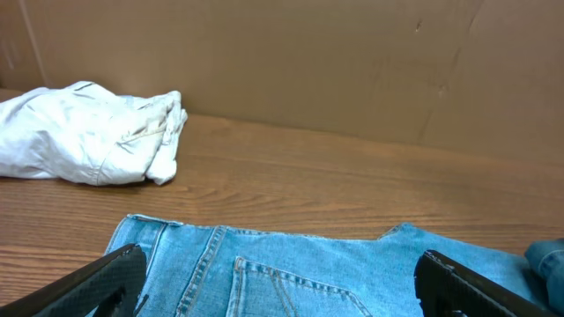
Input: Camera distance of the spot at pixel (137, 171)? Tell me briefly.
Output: Roughly 35.6 cm from the viewpoint.
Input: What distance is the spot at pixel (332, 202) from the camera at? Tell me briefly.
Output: About 41.5 cm from the camera.
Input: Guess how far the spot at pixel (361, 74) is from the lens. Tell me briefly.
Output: 56.9 cm.
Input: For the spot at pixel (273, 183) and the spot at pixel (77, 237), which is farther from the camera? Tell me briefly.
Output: The spot at pixel (273, 183), by depth.
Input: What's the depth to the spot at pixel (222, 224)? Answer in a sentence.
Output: Its depth is about 33.9 cm.
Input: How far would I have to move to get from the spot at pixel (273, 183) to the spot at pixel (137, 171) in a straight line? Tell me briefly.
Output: Just about 18.4 cm.
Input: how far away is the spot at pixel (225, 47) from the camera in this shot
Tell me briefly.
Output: Approximately 53.7 cm.
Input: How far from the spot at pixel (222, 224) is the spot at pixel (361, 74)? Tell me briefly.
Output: About 40.6 cm.
